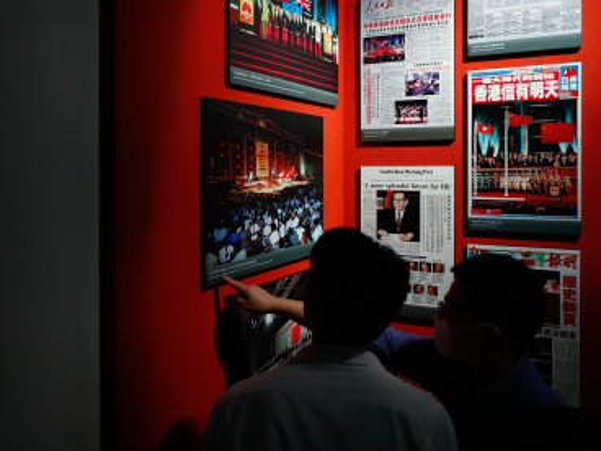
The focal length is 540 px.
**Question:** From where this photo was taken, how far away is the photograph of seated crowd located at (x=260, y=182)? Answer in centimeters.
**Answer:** Around 155.2cm.

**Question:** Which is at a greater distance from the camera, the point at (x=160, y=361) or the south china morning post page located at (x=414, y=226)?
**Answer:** The south china morning post page located at (x=414, y=226) is deeper.

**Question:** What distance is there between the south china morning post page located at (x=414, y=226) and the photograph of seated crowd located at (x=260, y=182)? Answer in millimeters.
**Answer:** 651mm

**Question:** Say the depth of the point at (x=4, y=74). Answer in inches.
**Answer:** Looks like 40.0in.

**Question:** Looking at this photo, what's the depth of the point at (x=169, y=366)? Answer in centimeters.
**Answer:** 128.3cm, roughly.

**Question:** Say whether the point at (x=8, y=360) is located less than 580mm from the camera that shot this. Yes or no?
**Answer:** no

